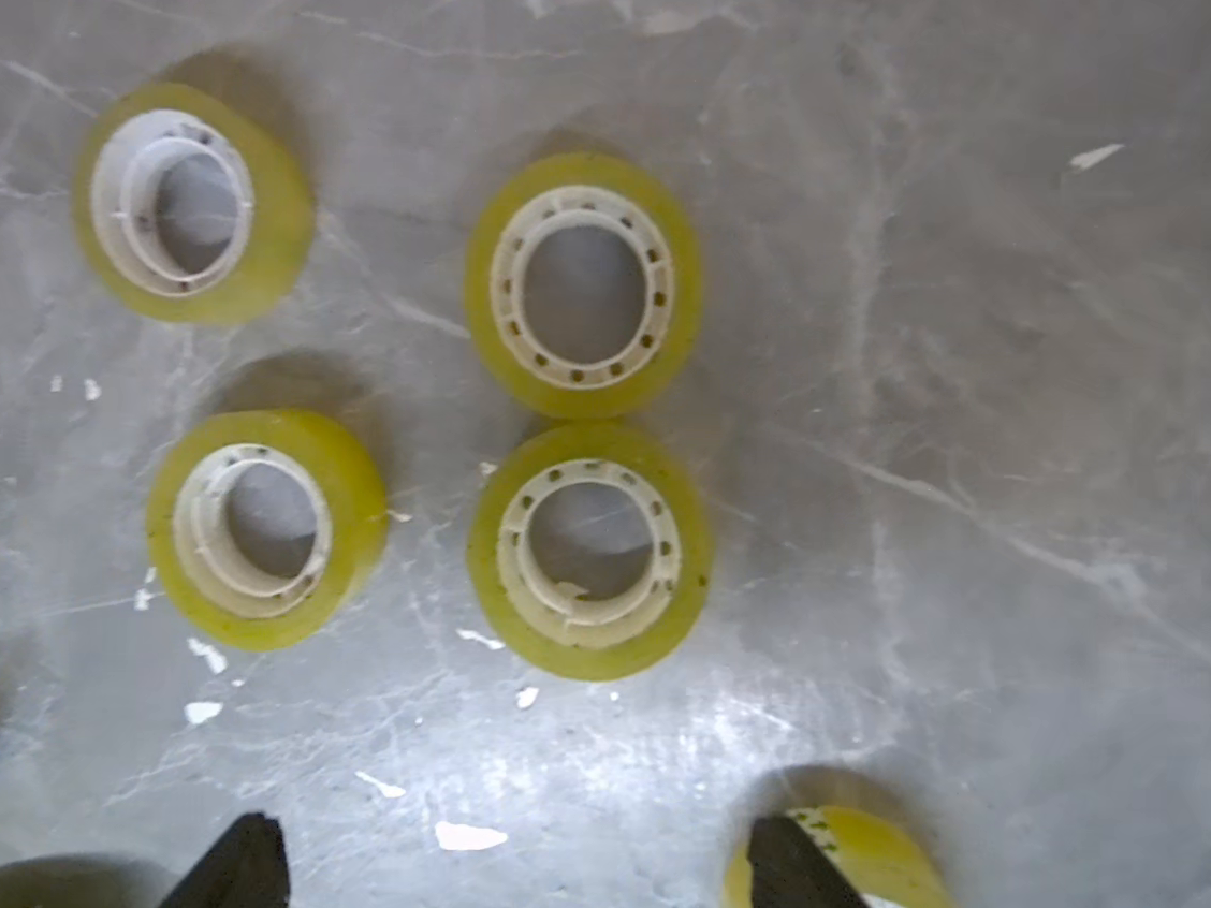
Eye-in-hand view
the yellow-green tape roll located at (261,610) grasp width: 5 centimeters
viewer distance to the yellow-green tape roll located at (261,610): 16 centimeters
